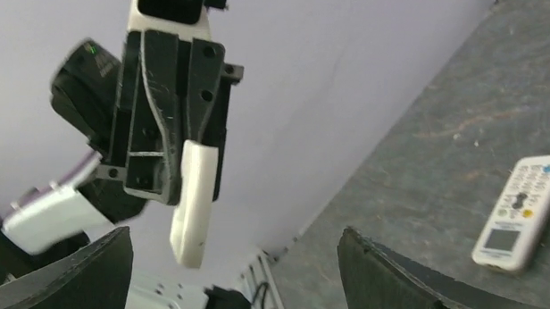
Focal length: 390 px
The white remote measures 5.0 cm across.
